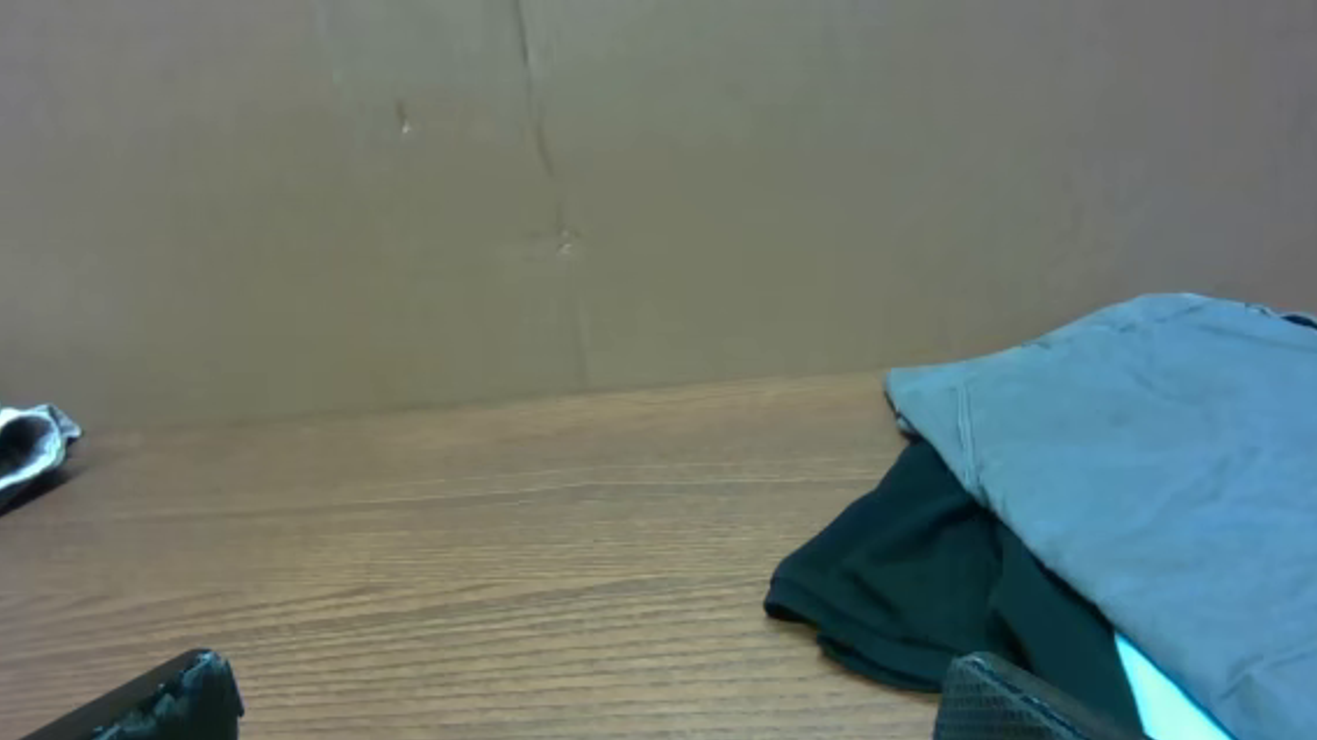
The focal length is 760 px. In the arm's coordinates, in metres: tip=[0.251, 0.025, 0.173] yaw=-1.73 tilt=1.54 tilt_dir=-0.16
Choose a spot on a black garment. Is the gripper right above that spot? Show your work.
Black garment: pixel (915, 582)
Going straight down, the gripper lands: below the picture
Gap right in the picture ~ 0.128 m
Gap up in the picture ~ 0.208 m
Picture right, in the arm's axes = (cos(yaw), sin(yaw)) = (cos(-1.73), sin(-1.73)) = (-0.159, -0.987)
Picture up, in the arm's axes = (-sin(yaw), cos(yaw)) = (0.987, -0.159)
Move = gap right * picture right + gap up * picture up = 0.128 * (-0.159, -0.987) + 0.208 * (0.987, -0.159) = (0.185, -0.159) m
Target = tip + move = (0.251, 0.025) + (0.185, -0.159) = (0.436, -0.134) m
Distance to move = sqrt(0.185**2 + (-0.159)**2) = 0.244 m
Lined up (within 0.02 m)? 0.244 >= 0.02, so no
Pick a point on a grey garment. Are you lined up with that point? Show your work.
Grey garment: pixel (1138, 431)
Going straight down, the gripper lands: below the picture
Gap right in the picture ~ 0.271 m
Gap up in the picture ~ 0.281 m
Picture right, in the arm's axes = (cos(yaw), sin(yaw)) = (cos(-1.73), sin(-1.73)) = (-0.159, -0.987)
Picture up, in the arm's axes = (-sin(yaw), cos(yaw)) = (0.987, -0.159)
Move = gap right * picture right + gap up * picture up = 0.271 * (-0.159, -0.987) + 0.281 * (0.987, -0.159) = (0.234, -0.312) m
Target = tip + move = (0.251, 0.025) + (0.234, -0.312) = (0.485, -0.287) m
Distance to move = sqrt(0.234**2 + (-0.312)**2) = 0.390 m
Lined up (within 0.02 m)? 0.390 >= 0.02, so no
